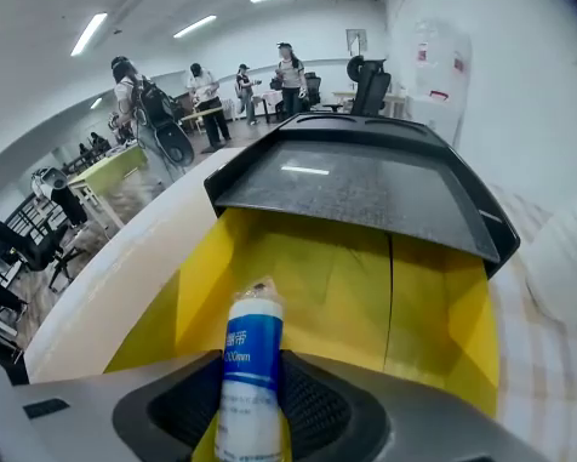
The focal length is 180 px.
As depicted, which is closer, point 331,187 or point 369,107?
point 331,187

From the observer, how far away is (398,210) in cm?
11.6

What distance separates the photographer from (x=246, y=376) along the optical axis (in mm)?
70

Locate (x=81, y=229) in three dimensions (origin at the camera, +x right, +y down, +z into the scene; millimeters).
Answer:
(-3078, -170, 1716)

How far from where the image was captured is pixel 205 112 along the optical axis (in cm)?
290.1

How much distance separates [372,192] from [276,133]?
14.6cm

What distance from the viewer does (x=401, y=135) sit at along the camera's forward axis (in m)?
0.193

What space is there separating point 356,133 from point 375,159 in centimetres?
4.8

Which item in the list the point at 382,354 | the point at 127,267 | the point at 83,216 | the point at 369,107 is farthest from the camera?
the point at 83,216

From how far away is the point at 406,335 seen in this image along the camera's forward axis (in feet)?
0.362

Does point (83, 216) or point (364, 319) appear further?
point (83, 216)

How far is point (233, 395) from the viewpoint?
6.4 centimetres

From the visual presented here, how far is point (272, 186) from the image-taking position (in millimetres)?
145

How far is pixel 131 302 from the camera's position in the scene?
0.135 metres

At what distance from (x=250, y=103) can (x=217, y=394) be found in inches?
209.97

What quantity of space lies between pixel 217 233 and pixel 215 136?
4.265 metres

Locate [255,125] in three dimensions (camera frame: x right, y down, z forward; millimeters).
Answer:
(-750, -2712, 4408)

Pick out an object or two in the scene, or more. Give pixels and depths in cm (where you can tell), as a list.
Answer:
- blue-and-white wrapped roll [251,378]: 7.0 cm
- yellow box wall [346,281]
